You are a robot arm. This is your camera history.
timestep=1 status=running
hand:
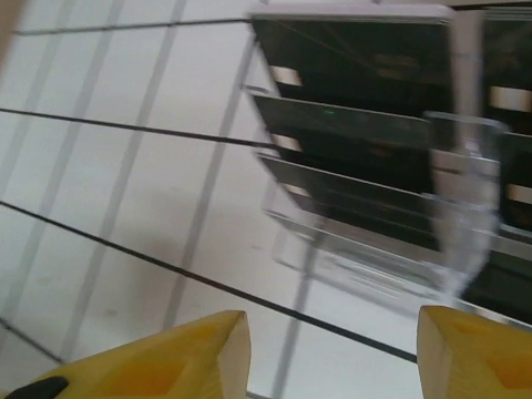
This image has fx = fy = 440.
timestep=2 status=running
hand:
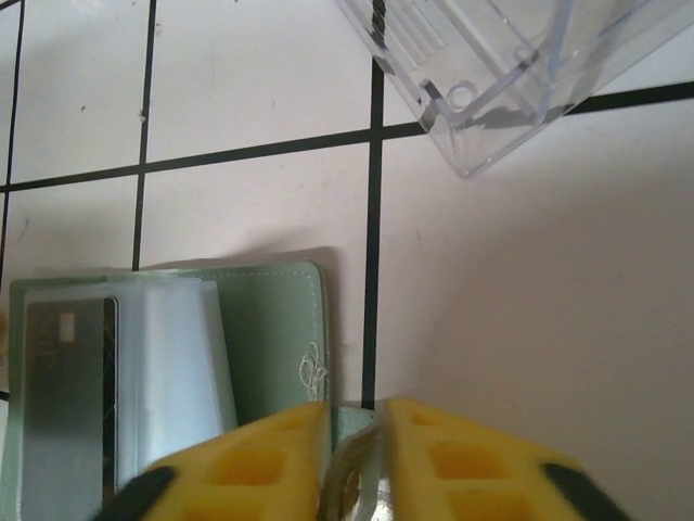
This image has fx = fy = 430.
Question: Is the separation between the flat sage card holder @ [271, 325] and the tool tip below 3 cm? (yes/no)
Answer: No

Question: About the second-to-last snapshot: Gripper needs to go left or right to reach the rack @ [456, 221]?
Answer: Should be right.

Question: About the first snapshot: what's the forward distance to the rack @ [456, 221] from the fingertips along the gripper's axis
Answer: 8.8 cm more.

